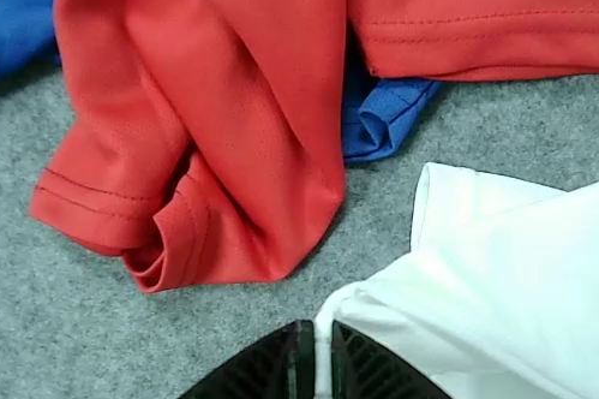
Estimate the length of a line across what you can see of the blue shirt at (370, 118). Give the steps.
Physical size ≈ 3.1 cm
Opposite edges: (349, 162), (389, 80)
Size in pixels = √((389 − 349)² + (162 − 80)²) = 91 px
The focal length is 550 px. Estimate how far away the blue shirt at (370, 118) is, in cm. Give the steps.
Distance = focal length × physical size / size in pixels = 550 × 3.1 / 91 = 18.7 cm
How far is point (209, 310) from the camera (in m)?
0.202
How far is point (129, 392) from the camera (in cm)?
20.5
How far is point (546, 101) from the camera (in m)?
0.189
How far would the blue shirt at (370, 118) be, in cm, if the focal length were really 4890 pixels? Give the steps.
Distance = focal length × physical size / size in pixels = 4890 × 3.1 / 91 = 166.6 cm
